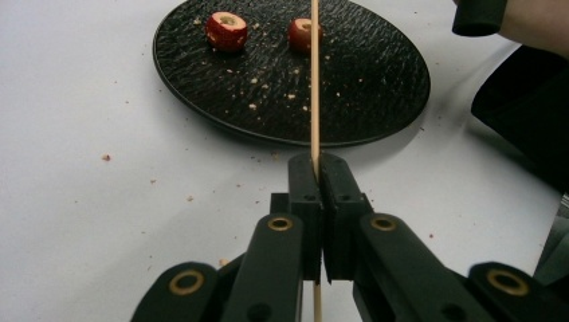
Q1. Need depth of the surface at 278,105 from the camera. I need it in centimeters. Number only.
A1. 20

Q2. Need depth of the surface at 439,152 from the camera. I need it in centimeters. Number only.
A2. 20

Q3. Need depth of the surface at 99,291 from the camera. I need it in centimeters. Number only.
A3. 12

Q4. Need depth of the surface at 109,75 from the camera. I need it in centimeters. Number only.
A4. 21

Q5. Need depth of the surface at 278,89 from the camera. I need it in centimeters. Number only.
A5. 21

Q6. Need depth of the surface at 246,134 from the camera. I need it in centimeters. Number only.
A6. 16

